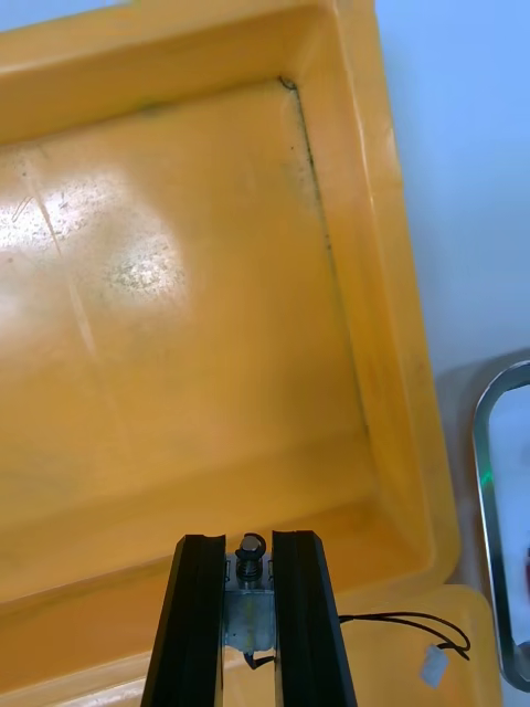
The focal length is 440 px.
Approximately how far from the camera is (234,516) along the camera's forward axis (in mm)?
290

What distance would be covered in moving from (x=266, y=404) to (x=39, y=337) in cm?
14.3

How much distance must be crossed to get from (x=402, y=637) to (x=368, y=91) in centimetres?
36.6

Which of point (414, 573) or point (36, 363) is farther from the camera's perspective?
point (36, 363)

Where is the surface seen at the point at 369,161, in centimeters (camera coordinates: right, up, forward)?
(5.0, 7.9, 18.8)

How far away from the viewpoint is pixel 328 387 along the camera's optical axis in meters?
0.28

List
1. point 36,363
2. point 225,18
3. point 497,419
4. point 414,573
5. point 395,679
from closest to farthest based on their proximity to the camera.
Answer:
point 225,18 < point 414,573 < point 36,363 < point 497,419 < point 395,679

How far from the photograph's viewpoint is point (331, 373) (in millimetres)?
275

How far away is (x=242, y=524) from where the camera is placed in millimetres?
292

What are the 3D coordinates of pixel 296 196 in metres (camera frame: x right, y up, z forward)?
(0.024, 0.085, 0.251)

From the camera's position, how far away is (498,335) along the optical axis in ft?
0.93

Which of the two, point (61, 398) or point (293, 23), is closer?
point (293, 23)

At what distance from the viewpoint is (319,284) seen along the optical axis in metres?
0.26

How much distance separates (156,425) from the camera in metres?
0.27

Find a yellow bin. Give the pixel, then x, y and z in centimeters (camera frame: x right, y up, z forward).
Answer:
(165, 288), at (-5.2, 3.2, 25.5)

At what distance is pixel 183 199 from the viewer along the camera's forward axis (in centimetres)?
24.6

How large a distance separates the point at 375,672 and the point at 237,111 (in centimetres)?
40.5

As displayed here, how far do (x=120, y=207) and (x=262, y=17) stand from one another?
11.8 centimetres
